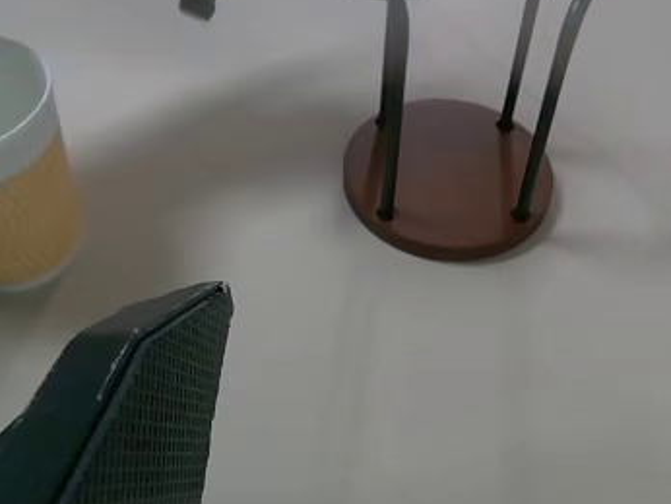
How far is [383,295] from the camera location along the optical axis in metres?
0.34

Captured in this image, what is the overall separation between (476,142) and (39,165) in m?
0.21

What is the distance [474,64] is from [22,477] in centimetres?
40.5

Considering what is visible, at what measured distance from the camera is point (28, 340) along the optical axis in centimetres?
32.1

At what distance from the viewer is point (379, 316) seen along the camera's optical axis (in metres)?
0.33

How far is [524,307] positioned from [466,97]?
13.8cm

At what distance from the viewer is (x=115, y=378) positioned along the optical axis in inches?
2.87

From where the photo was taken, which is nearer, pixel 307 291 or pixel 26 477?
pixel 26 477

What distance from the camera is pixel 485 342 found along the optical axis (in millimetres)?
323

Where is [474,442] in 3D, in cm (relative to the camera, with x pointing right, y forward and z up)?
(5.4, 29.4, -7.4)

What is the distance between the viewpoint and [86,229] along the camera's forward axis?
0.35m

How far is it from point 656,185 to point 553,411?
0.488 feet

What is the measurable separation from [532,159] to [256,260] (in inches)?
5.35

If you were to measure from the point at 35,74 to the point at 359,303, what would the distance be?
15.7cm

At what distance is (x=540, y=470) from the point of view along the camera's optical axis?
11.31 inches

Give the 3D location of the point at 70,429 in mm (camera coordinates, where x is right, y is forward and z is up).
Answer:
(-22, 67, -15)

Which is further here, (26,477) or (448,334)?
(448,334)

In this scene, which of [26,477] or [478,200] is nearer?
[26,477]

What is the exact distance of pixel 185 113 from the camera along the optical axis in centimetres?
40.4

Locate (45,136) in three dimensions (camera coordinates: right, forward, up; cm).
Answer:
(-10.3, 28.5, 4.1)

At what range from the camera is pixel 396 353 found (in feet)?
1.05
